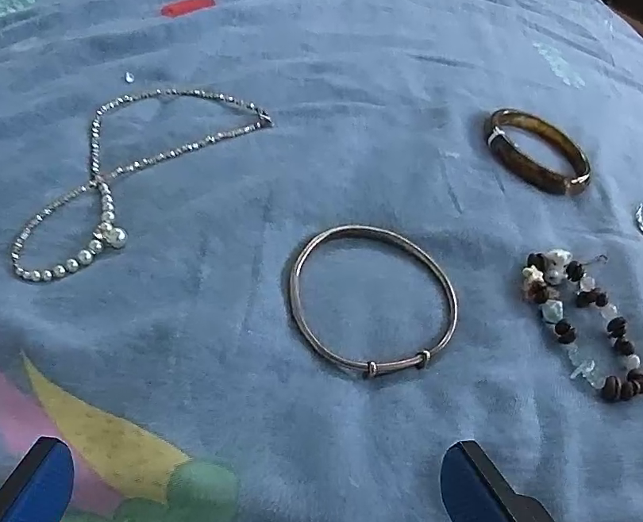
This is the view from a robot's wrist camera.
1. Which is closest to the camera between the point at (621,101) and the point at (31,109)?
the point at (31,109)
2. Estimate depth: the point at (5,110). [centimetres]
22.8 cm
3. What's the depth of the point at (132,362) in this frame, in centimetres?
15.5 cm
